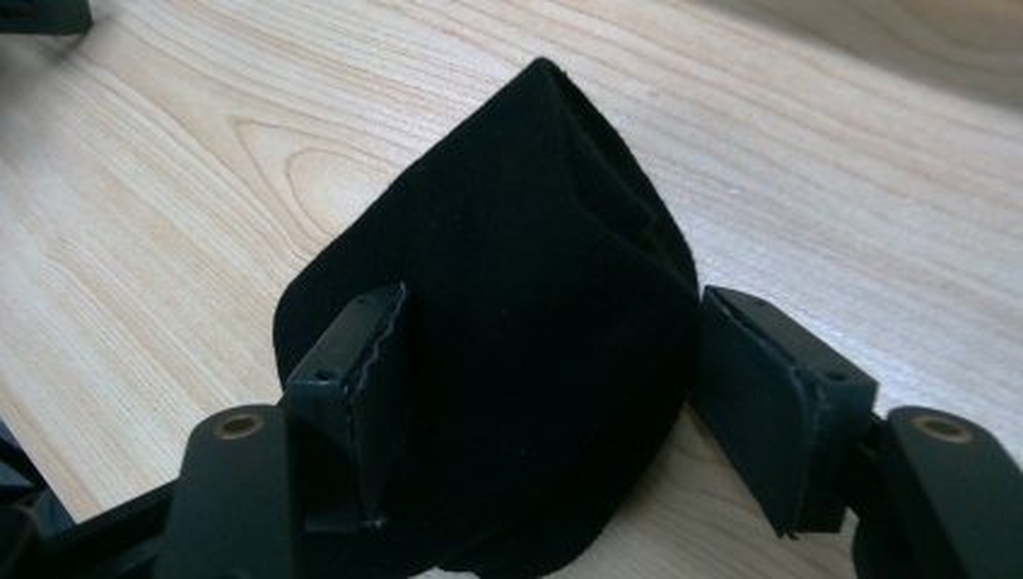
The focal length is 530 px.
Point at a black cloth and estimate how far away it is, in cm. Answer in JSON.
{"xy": [577, 399], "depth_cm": 8.4}
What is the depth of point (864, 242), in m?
0.109
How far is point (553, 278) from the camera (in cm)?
8.2
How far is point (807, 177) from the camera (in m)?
0.115
